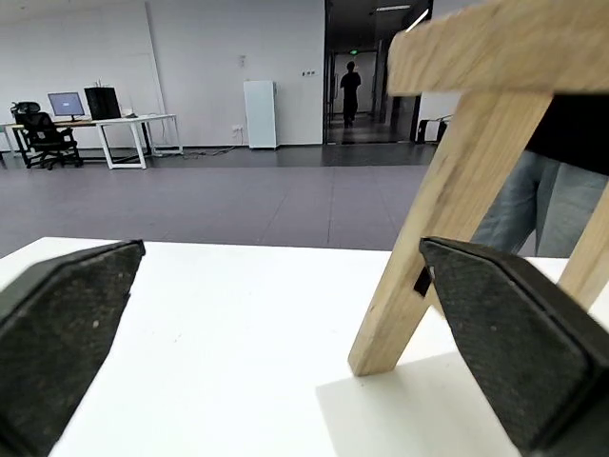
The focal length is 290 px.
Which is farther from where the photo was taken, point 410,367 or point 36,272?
point 410,367

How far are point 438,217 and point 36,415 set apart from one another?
0.591ft

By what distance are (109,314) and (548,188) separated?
970 mm

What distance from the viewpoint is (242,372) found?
25.9cm

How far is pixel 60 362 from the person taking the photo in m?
0.063

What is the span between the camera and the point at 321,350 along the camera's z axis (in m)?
0.280

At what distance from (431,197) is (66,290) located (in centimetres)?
16.6

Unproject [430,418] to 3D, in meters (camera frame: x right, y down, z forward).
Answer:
(0.096, 0.132, 0.215)

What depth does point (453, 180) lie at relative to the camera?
156 mm

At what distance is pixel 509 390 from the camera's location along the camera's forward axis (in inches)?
2.44

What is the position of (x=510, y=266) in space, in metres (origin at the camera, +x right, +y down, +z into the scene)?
(0.046, 0.005, 0.064)

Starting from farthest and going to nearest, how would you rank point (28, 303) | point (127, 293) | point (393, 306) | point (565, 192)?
point (565, 192) > point (393, 306) > point (127, 293) > point (28, 303)

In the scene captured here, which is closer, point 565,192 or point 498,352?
point 498,352

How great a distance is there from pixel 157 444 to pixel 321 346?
0.496ft

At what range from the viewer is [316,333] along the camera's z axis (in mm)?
301

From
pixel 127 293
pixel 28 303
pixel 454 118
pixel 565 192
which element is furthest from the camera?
pixel 565 192

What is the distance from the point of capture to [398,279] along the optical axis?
196 millimetres

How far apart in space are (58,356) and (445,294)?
98 millimetres

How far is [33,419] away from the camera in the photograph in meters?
0.056

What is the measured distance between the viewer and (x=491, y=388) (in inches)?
2.64

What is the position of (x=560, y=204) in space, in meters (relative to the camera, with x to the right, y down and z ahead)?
(0.626, -0.091, 0.695)

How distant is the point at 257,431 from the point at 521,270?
0.697ft

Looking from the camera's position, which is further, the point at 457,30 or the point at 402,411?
the point at 402,411
